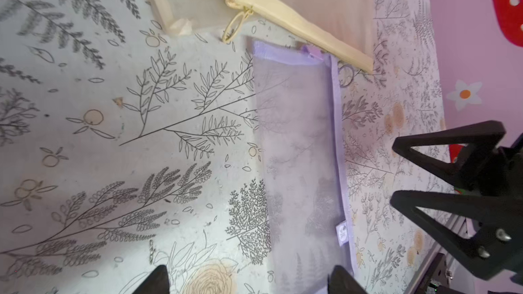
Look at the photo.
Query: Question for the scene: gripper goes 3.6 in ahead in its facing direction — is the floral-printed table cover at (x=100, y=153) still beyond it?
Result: No
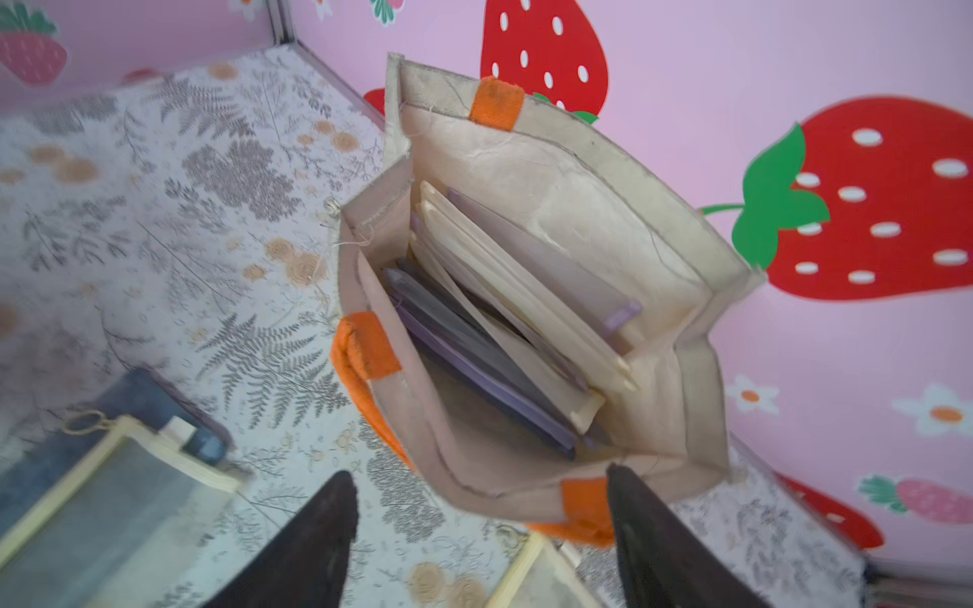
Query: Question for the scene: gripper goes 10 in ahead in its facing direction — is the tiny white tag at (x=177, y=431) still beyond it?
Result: No
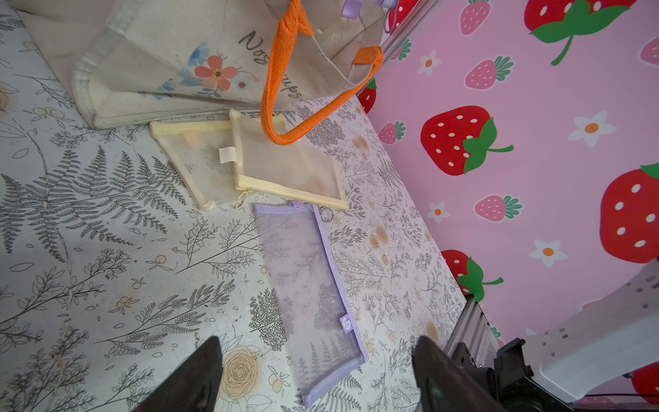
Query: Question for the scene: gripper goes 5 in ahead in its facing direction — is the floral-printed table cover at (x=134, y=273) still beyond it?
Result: No
